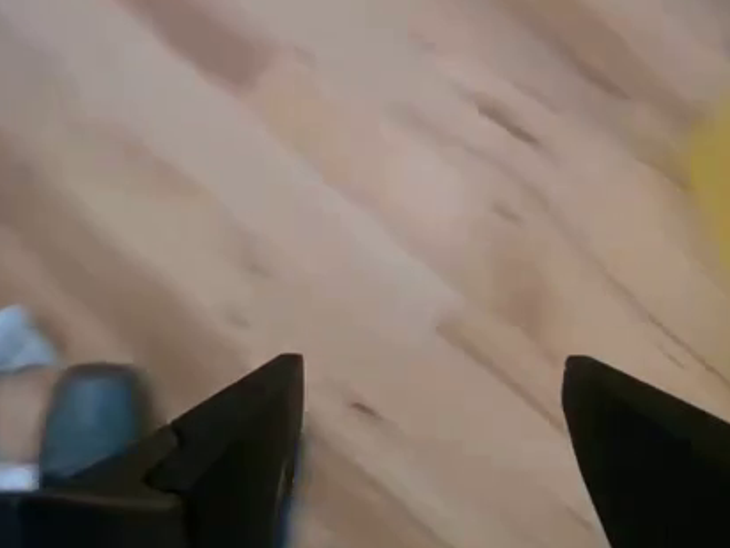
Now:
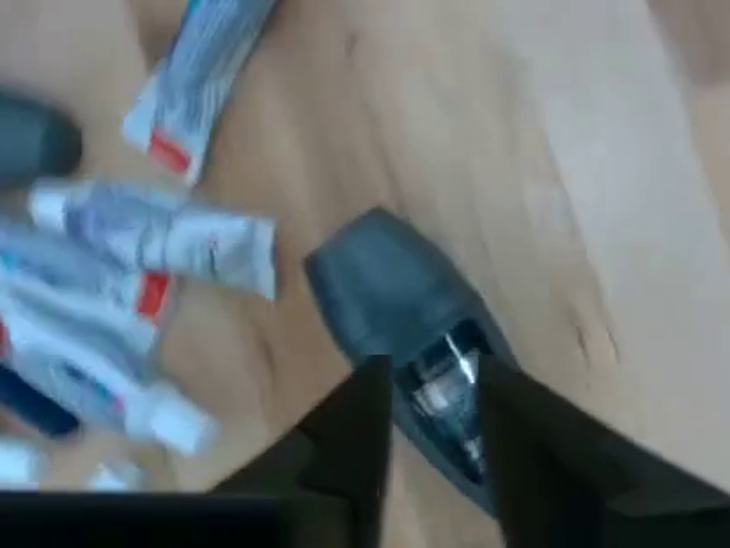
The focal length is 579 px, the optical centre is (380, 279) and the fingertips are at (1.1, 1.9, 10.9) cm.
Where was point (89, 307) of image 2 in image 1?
out of view
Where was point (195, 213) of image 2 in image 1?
out of view
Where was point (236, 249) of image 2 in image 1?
[6, 337]
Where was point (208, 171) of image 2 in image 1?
out of view
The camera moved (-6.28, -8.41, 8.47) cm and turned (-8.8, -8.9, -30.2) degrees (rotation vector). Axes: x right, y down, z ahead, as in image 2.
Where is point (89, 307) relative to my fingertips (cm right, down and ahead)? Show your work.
In image 1: out of view, so can't triangulate
Depth by eye: about 22.1 cm
Right of the camera = (x - centre x) * depth / focal length = (89 - 380) * 22.1 / 579 = -11.1 cm
Down from the camera = (y - centre y) * depth / focal length = (307 - 279) * 22.1 / 579 = 1.1 cm
Offset = (right, down, depth) - fingertips = (-11.1, 1.1, 22.1) - (1.1, 1.9, 10.9) = (-12.2, -0.8, 11.2) cm
Would closing now pinch that exact spot? no
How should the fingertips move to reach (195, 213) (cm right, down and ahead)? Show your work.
In image 1: out of view, so can't triangulate
Depth by eye: about 20.4 cm
Right of the camera = (x - centre x) * depth / focal length = (195 - 380) * 20.4 / 579 = -6.5 cm
Down from the camera = (y - centre y) * depth / focal length = (213 - 279) * 20.4 / 579 = -2.3 cm
Offset = (right, down, depth) - fingertips = (-6.5, -2.3, 20.4) - (1.1, 1.9, 10.9) = (-7.6, -4.2, 9.5) cm
Would closing now pinch that exact spot? no
